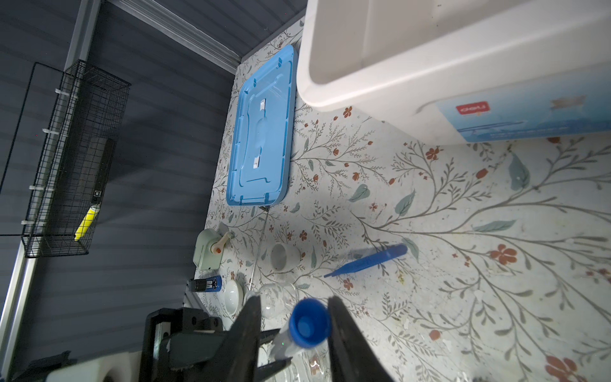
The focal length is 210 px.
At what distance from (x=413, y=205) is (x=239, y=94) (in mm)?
560

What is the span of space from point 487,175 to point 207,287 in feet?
1.905

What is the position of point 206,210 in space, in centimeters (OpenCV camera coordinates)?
(-30.8, 8.3, 75.4)

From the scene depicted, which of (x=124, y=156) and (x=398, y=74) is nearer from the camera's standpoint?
(x=398, y=74)

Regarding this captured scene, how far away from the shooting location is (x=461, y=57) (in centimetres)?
7.7

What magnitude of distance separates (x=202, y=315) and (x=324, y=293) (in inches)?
6.66

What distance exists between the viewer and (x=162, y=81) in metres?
0.641

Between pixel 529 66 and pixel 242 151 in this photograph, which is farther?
pixel 242 151

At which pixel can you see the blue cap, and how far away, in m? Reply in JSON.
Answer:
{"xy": [309, 322], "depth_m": 0.080}

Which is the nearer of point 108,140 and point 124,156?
point 108,140

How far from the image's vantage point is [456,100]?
5.01 inches

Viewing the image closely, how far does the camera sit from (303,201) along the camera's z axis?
378 mm

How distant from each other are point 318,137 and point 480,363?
0.317 m

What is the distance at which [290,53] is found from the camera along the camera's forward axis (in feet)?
1.550

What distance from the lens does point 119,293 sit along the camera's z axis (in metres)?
0.611

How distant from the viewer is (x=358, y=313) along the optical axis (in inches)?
10.50

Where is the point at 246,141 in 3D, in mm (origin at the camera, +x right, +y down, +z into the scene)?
(-125, -109, 566)

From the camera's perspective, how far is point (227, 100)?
30.65 inches
